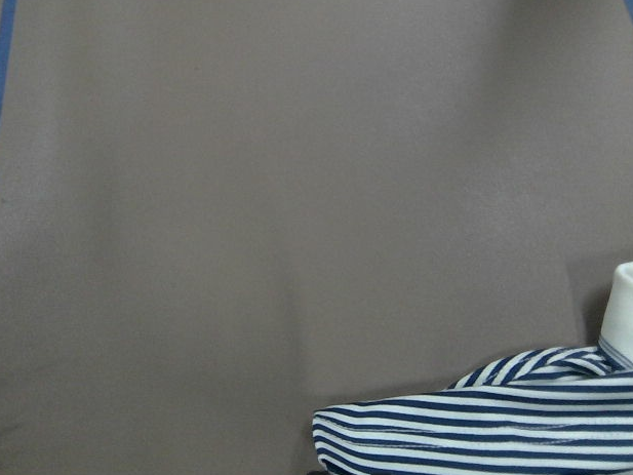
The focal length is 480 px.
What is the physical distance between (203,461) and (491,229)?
0.181m

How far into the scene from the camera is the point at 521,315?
0.233 meters

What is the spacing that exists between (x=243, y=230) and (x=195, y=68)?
112 mm

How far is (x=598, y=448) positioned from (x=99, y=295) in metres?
0.242

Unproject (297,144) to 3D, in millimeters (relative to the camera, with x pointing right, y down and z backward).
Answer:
(-11, -53, -272)

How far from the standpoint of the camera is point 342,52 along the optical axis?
29.4 cm

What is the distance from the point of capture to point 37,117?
11.10 inches

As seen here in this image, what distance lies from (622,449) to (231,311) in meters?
0.184

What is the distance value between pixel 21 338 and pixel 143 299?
62 mm

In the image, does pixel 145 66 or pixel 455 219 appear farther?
pixel 145 66

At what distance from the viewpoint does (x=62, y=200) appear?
0.262 m

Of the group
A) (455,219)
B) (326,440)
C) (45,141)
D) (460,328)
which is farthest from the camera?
(45,141)

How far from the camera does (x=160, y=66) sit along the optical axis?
0.963 feet

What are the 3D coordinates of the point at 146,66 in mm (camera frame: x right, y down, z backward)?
(-104, -105, -294)

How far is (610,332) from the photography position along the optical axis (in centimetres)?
22.5

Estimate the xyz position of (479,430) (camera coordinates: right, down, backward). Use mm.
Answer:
(71, 84, -206)

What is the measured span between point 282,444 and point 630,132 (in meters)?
0.252

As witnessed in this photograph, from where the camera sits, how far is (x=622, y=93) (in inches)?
10.95

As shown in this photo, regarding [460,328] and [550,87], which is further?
[550,87]

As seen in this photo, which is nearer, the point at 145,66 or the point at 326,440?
the point at 326,440

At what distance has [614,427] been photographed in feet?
0.669

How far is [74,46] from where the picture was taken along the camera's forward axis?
30.0 cm

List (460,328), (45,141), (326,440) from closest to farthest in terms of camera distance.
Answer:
(326,440) → (460,328) → (45,141)
